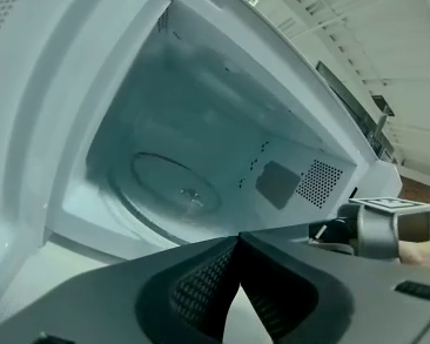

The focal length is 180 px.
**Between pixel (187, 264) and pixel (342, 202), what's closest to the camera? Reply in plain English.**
In this photo, of pixel (187, 264) and pixel (342, 202), the one closer to the camera is pixel (187, 264).

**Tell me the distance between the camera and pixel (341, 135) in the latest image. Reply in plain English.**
Pixel (341, 135) in the latest image appears at a camera distance of 0.168 meters.

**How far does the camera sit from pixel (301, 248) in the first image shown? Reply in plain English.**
Along the camera's viewing axis, pixel (301, 248) in the first image shown is 0.079 meters out.

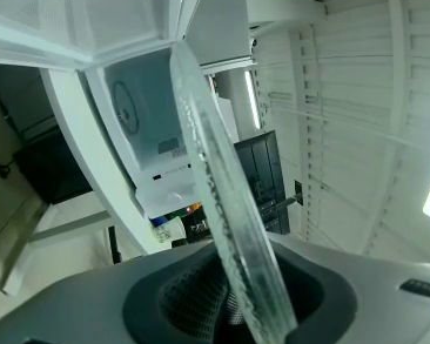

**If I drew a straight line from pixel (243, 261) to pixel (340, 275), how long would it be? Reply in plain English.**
A straight line from pixel (243, 261) to pixel (340, 275) would be 0.039 meters long.

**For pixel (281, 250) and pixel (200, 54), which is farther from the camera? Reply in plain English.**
Of pixel (281, 250) and pixel (200, 54), the one farther from the camera is pixel (200, 54).

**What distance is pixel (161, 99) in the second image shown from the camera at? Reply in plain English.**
The distance from the camera to pixel (161, 99) in the second image shown comes out to 0.609 meters.

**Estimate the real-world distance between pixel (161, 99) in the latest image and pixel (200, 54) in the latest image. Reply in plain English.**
Pixel (161, 99) in the latest image and pixel (200, 54) in the latest image sit about 0.392 meters from each other.

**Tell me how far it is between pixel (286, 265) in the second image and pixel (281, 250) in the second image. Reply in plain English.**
Measured point to point, pixel (286, 265) in the second image and pixel (281, 250) in the second image are 0.008 meters apart.

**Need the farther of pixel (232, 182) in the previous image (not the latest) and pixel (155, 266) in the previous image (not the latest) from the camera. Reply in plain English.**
Checking pixel (232, 182) in the previous image (not the latest) against pixel (155, 266) in the previous image (not the latest), the farther from the camera turns out to be pixel (232, 182) in the previous image (not the latest).

